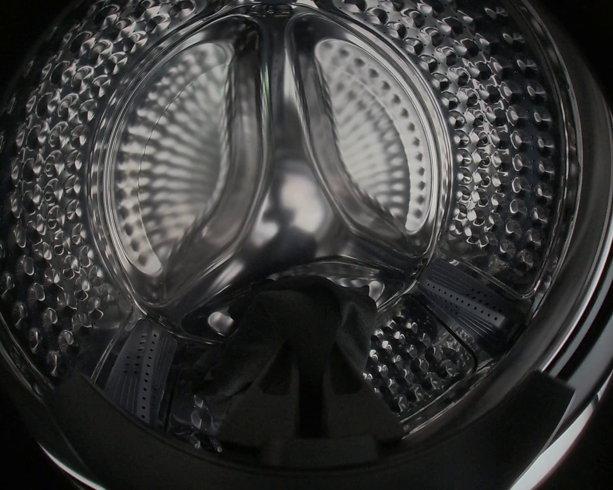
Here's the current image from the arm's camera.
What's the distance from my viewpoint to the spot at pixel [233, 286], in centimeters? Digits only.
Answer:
18
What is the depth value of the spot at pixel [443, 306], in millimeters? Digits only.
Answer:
200
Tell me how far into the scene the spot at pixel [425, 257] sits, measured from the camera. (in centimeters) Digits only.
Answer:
25
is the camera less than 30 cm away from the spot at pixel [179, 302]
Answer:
yes
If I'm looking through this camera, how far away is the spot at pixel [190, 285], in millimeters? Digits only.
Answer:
168
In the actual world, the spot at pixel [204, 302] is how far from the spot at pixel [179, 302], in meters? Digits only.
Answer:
0.04
